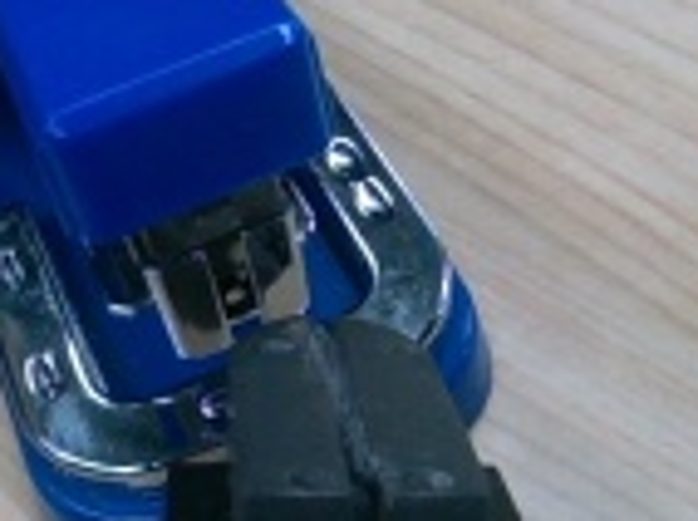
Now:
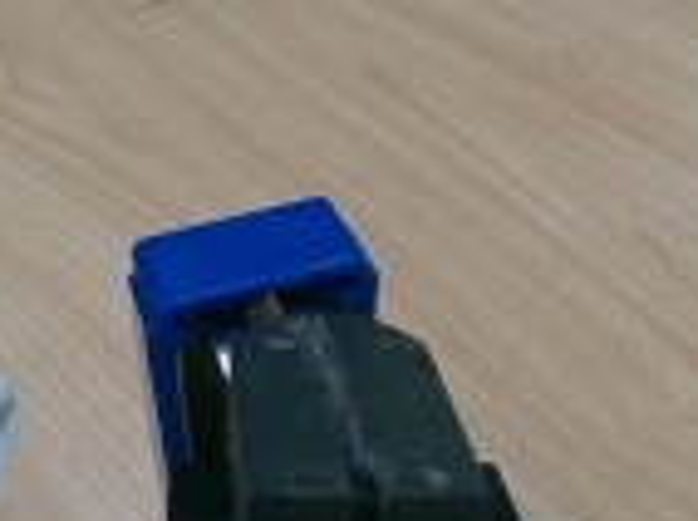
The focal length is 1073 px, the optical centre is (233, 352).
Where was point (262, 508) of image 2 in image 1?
on the gripper
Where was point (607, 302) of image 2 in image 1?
out of view
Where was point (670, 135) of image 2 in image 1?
out of view
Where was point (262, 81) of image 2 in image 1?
out of view
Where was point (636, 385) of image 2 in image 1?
out of view
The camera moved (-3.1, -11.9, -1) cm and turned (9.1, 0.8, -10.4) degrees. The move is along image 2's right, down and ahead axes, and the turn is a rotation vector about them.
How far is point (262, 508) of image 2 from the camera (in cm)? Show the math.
Match in image 1: it moves with the camera, so can't triangulate
Estimated depth: about 7.7 cm
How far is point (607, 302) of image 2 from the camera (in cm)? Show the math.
Match in image 1: out of view, so can't triangulate
Estimated depth: about 29.5 cm
